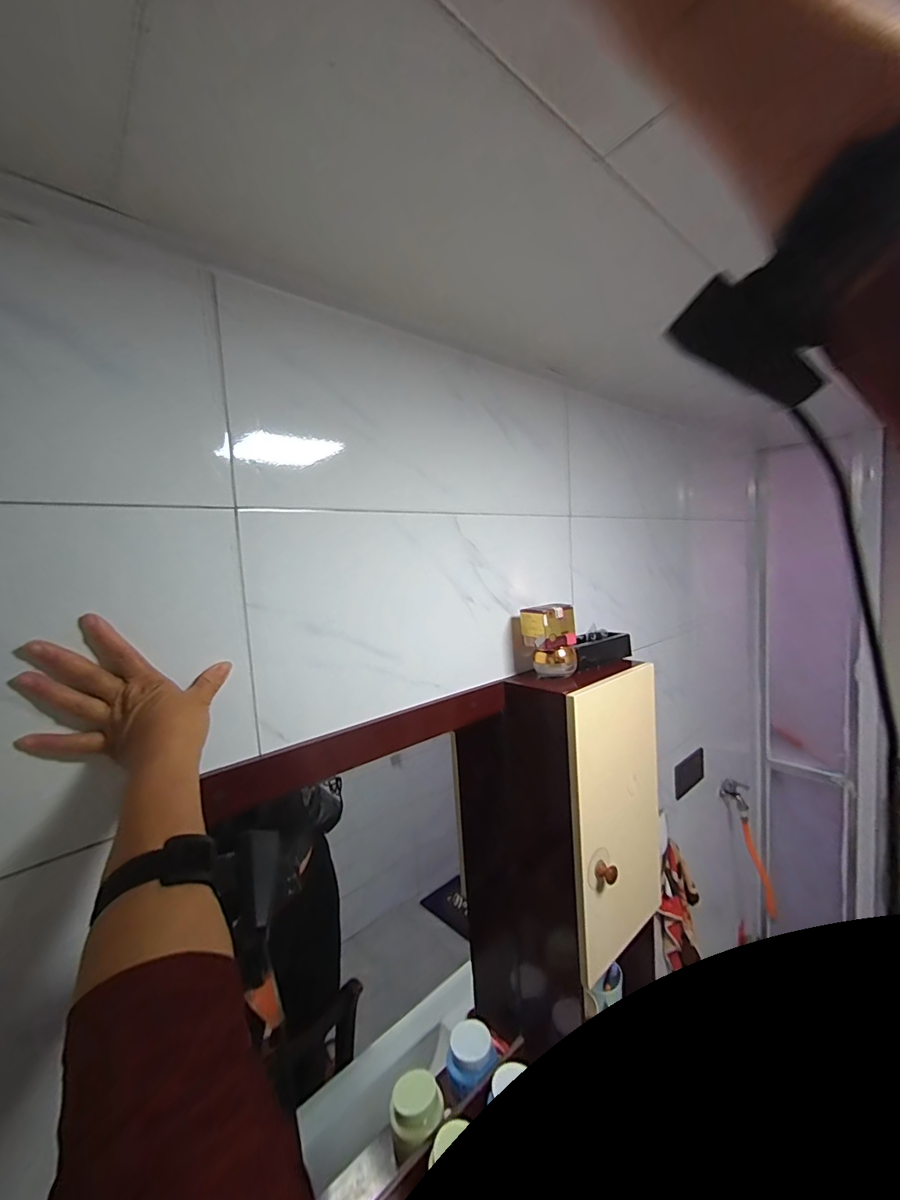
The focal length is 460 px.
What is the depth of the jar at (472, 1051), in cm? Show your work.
Edge pixels: (469, 1018), (469, 1092)
True size ≈ 12.7 cm
Size in pixels = 1092 − 1018 = 74 px
Distance = focal length × true size ÷ size in pixels = 460 × 12.7 ÷ 74 = 78.9 cm
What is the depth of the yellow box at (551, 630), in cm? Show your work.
Edge pixels: (520, 627), (575, 627)
True size ≈ 8.8 cm
Size in pixels = 575 − 520 = 55 px
Distance = focal length × true size ÷ size in pixels = 460 × 8.8 ÷ 55 = 73.6 cm
